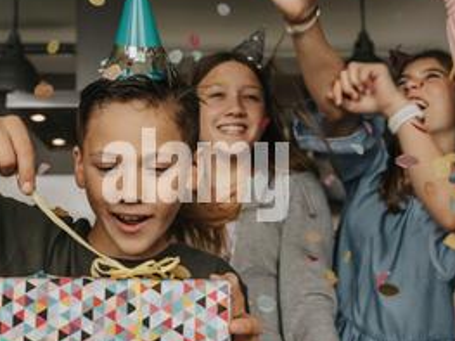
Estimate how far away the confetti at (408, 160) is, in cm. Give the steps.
Endpoints: (396, 158), (418, 163)
Real size ≈ 3.8 cm
Apparent size = sqrt((418 - 396)^2 + (163 - 158)^2) = 23 px
Focal length ≈ 970 px
Depth = focal length * real size / apparent size = 970 * 3.8 / 23 = 160.3 cm
